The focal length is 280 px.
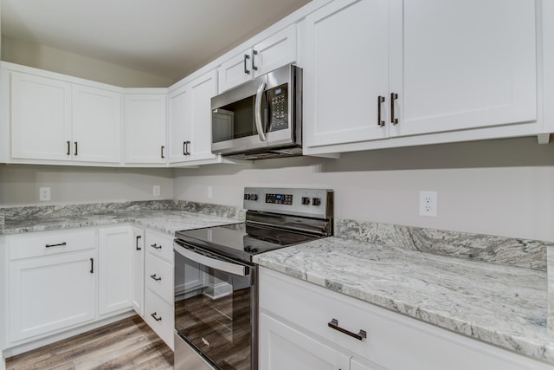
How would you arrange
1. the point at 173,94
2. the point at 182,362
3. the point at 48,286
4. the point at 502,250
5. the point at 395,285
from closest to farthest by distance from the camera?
the point at 395,285, the point at 502,250, the point at 182,362, the point at 48,286, the point at 173,94

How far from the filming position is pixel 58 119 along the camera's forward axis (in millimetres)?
2277

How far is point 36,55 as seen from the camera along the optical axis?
96.0 inches

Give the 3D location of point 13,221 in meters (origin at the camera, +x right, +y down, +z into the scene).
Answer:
(-2.11, 0.29, 2.22)

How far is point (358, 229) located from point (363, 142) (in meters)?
0.52

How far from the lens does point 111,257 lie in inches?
89.7

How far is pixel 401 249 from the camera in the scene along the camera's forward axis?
4.34ft

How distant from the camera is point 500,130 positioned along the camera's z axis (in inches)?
34.3

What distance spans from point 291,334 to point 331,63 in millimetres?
1184

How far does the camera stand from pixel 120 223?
7.66 feet

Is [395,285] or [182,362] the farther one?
[182,362]

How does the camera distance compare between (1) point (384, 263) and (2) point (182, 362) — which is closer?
(1) point (384, 263)

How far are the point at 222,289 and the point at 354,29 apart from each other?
1367 mm

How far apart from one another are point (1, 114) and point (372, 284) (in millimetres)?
2713

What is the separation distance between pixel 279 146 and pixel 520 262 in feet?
3.74

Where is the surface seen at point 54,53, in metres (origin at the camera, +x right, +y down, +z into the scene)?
(-2.03, -1.20, 2.53)

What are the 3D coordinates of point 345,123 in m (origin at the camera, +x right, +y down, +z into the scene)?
(0.31, -0.28, 1.26)

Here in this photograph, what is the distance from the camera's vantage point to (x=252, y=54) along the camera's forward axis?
1.67m

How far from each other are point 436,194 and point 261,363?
1.07 m

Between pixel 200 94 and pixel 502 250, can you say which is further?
pixel 200 94

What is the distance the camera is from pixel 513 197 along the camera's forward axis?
1056 millimetres

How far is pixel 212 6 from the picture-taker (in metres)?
1.93

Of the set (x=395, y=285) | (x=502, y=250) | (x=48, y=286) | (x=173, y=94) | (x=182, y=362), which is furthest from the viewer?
(x=173, y=94)
